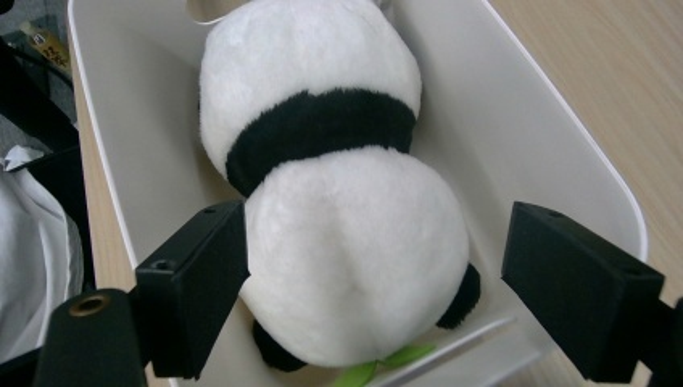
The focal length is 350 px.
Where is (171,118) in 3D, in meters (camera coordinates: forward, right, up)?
(0.229, -0.112, 0.049)

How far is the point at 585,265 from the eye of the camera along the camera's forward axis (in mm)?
72

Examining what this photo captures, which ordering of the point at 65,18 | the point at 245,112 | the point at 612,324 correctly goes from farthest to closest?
the point at 65,18
the point at 245,112
the point at 612,324

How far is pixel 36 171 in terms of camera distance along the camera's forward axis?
0.426 m

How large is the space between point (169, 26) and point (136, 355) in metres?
0.236

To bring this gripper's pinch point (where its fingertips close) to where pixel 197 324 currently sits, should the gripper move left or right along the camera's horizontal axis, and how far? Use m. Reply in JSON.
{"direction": "left", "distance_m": 0.037}

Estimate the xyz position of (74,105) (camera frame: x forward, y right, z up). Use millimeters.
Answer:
(1137, -872, 288)

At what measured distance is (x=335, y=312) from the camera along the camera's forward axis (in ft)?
0.522

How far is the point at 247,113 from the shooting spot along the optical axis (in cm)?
18.7

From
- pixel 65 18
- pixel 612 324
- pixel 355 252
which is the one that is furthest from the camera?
pixel 65 18

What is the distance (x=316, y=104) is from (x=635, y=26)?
1.128 ft

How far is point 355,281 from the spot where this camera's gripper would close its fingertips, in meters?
0.056

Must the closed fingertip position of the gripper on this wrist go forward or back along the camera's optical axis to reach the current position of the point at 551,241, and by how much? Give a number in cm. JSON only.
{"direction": "back", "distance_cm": 3.1}

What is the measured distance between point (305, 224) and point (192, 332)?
97mm

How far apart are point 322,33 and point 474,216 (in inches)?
6.88

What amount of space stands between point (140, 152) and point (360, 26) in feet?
0.442

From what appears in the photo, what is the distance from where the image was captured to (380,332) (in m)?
0.161

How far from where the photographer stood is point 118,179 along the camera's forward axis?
156 millimetres

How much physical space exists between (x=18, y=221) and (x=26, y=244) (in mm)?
25

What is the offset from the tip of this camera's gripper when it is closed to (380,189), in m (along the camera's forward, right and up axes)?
(0.054, 0.010, 0.009)

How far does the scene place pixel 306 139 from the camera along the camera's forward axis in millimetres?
177

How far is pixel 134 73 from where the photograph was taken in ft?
0.667

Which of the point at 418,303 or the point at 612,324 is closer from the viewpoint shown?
the point at 612,324

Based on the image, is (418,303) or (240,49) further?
(240,49)

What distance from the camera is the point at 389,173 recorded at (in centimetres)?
17.1

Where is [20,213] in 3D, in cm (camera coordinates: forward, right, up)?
(35.4, -32.7, -2.0)

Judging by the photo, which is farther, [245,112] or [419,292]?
[245,112]
